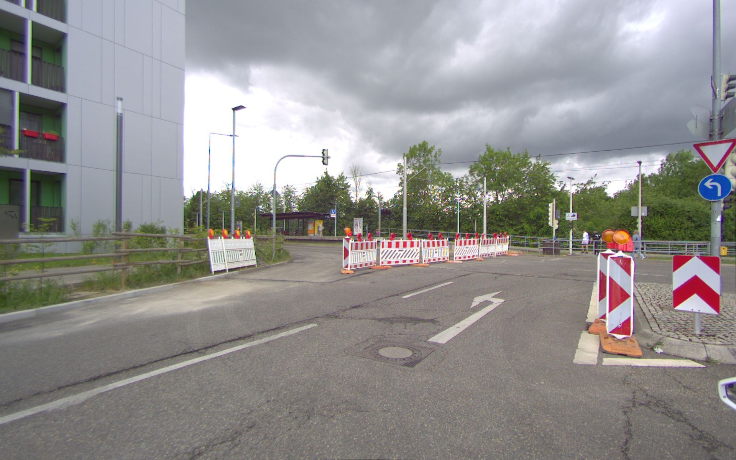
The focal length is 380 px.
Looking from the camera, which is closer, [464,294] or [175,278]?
[464,294]

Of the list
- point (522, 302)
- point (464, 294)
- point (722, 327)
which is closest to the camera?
point (722, 327)

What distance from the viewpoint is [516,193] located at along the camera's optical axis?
1518 inches

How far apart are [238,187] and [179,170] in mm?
62900

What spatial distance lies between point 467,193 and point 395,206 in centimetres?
933

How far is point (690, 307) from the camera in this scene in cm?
526

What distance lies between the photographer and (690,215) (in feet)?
99.7

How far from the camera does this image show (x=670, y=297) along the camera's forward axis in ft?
17.7

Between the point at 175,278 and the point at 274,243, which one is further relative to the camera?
the point at 274,243

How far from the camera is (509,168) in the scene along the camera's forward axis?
137 ft

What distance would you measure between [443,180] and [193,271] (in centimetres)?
4115

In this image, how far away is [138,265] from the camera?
30.2 feet

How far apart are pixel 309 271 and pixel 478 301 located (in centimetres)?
630

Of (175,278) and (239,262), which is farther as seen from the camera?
(239,262)

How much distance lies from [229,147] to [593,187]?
39.8 m

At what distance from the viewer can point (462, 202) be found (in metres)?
43.7

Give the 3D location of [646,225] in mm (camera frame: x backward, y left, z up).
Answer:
(-31851, -23245, 628)

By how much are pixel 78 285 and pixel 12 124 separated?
10.9 meters

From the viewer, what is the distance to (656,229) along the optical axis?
31386 millimetres

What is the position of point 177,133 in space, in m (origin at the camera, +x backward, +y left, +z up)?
(-19.86, 10.18, 5.00)

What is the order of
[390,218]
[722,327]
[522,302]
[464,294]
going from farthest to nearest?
[390,218] → [464,294] → [522,302] → [722,327]

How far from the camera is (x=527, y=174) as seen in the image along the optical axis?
39638mm

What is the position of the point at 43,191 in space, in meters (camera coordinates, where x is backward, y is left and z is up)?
(-16.66, 14.43, 1.76)
